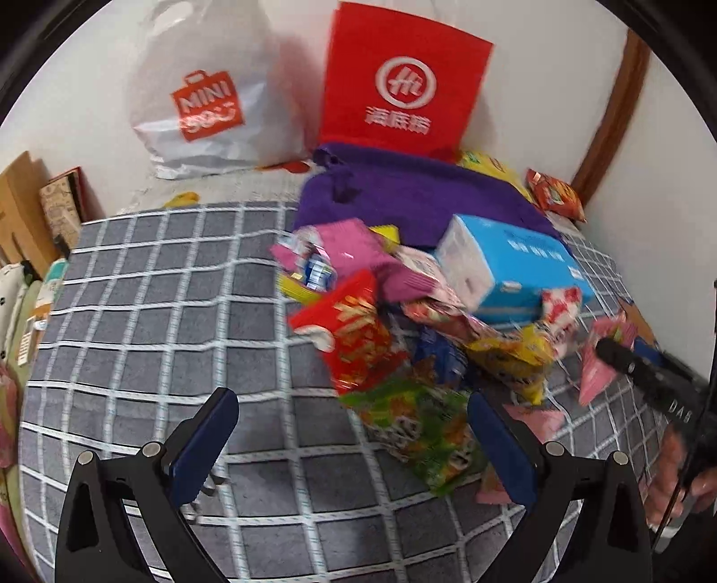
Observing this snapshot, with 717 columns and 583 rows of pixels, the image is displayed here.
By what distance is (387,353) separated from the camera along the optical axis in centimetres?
16.7

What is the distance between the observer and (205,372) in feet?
0.516

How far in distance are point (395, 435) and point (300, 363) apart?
7.9 centimetres

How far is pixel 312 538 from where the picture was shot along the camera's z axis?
0.358 feet

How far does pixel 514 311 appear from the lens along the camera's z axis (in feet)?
0.699

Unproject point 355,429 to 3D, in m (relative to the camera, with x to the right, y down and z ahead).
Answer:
(0.001, 0.069, 0.152)

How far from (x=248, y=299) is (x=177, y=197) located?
215 millimetres

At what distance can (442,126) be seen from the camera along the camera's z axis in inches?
13.44

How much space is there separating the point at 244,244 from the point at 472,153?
44.9 centimetres

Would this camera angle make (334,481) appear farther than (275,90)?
No

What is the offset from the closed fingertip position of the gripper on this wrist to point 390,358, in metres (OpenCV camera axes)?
(0.024, -0.005, 0.041)

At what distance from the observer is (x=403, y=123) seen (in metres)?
0.340

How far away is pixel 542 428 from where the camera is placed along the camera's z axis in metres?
0.133

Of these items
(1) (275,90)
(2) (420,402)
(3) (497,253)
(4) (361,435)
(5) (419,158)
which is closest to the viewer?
(2) (420,402)

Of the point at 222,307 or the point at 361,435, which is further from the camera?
the point at 222,307

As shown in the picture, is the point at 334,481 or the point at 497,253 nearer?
the point at 334,481

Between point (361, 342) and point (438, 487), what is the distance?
0.091 metres

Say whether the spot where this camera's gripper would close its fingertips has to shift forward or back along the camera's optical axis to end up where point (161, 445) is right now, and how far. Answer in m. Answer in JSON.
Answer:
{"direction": "back", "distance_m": 0.069}

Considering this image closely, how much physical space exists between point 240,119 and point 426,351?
0.347m

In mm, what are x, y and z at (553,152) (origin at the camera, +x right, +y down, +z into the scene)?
(496, -394, 461)

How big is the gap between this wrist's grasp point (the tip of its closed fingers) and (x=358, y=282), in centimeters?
6.0

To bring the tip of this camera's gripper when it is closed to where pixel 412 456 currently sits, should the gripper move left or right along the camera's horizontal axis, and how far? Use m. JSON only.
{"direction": "right", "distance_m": 0.031}

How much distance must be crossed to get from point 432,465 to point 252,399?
4.30 inches

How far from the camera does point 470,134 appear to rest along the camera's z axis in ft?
1.461

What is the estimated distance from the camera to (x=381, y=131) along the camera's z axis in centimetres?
35.1

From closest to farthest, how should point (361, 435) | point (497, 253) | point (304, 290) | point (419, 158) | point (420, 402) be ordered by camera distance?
1. point (420, 402)
2. point (361, 435)
3. point (304, 290)
4. point (497, 253)
5. point (419, 158)

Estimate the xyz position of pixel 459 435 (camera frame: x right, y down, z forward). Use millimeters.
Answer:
(52, 61, 119)
